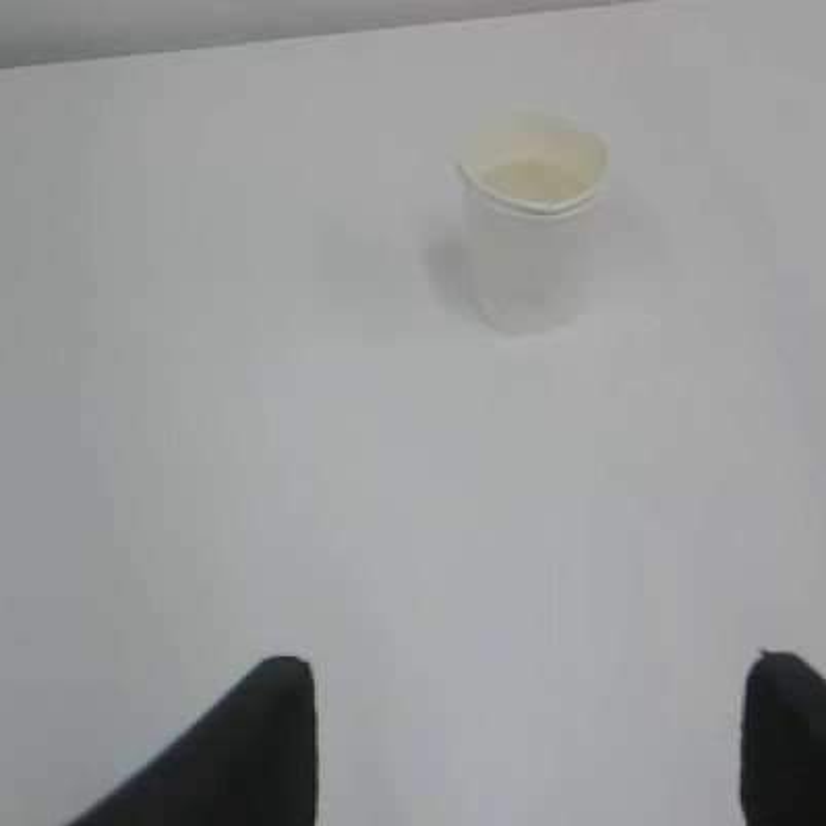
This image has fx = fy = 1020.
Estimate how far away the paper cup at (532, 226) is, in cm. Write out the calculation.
Real span ≈ 10.4 cm
Opposite edges: (532, 110), (532, 332)
Span in the image = 332 − 110 = 222 px
Distance from the camera = focal length × real span ÷ span in the image = 1020 × 10.4 ÷ 222 = 47.8 cm
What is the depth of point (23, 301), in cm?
50.1
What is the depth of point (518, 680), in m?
0.38
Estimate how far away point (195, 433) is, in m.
0.45
